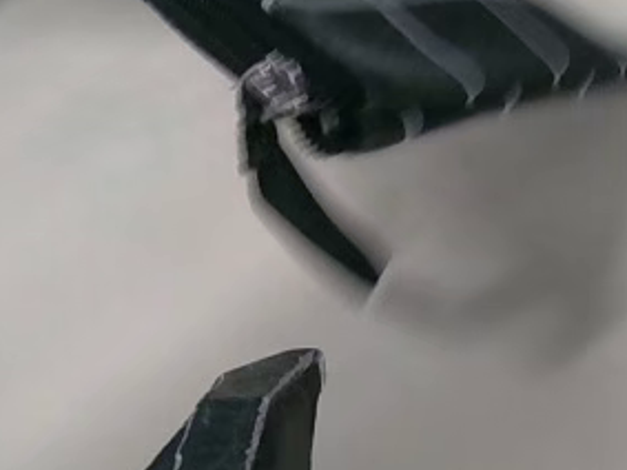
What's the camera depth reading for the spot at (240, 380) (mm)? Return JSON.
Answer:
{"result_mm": 86}
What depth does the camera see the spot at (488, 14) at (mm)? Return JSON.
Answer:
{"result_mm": 203}
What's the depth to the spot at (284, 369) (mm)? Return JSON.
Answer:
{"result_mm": 89}
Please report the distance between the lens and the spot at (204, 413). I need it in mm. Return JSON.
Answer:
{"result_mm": 77}
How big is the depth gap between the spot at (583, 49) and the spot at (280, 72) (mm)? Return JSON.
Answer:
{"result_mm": 73}
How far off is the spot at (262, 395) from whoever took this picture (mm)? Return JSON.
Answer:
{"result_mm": 79}
